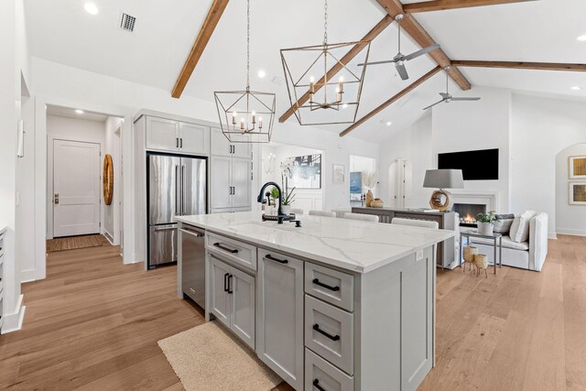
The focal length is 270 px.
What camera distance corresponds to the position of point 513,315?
264cm

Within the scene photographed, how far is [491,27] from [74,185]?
29.4ft

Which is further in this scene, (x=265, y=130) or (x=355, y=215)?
(x=265, y=130)

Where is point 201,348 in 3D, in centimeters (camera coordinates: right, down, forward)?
(-70, 118, 209)

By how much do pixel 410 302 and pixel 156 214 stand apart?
3746 millimetres

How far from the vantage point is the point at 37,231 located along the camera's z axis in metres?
3.65

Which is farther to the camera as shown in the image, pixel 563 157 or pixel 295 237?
pixel 563 157

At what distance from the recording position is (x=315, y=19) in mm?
4105

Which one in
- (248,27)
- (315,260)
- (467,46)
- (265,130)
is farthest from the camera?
(265,130)

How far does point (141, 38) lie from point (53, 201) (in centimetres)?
494

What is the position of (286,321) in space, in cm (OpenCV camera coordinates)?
(-4, 72, 155)

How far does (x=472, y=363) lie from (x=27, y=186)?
5.21m

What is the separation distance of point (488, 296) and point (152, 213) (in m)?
4.54

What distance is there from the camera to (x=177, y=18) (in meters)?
3.53

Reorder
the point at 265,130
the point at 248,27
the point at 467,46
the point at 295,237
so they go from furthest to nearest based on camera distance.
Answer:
1. the point at 265,130
2. the point at 467,46
3. the point at 248,27
4. the point at 295,237

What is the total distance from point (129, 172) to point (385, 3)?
183 inches

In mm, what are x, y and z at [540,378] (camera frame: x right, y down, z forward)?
(1617, 1196, 1772)

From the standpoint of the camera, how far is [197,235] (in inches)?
101

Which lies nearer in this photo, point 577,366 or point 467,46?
point 577,366

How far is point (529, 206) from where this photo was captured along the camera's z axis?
6.87m

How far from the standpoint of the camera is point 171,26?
362 cm

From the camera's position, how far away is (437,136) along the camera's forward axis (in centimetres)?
772

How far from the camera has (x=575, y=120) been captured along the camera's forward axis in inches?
251
